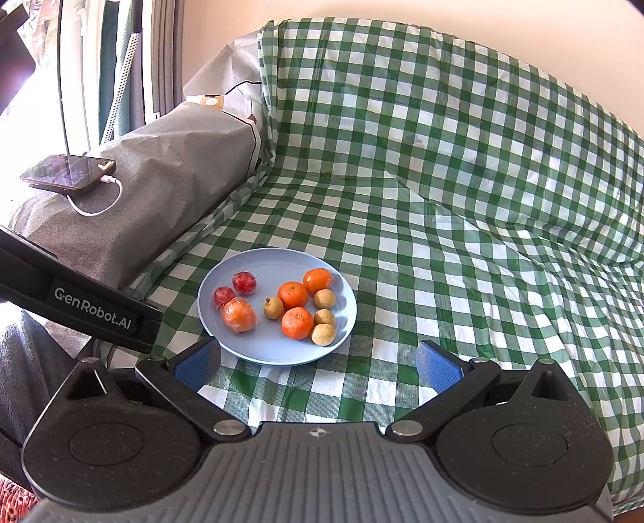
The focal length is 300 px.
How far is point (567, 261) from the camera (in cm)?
54.3
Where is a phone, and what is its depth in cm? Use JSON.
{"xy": [83, 167], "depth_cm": 27.7}
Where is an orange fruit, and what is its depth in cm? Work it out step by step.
Position in the image: (296, 320)
Edge pixels: (284, 314), (310, 332)
Apparent size = √((310 - 284)² + (332 - 314)²) = 32 px
Physical size ≈ 3.6 cm
Depth = focal length × physical size / apparent size = 300 × 3.6 / 32 = 33.8 cm
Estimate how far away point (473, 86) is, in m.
0.54
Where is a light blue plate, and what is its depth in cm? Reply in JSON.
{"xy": [265, 345], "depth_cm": 32.9}
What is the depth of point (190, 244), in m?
0.44
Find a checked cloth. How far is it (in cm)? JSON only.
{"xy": [473, 196], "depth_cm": 64.0}
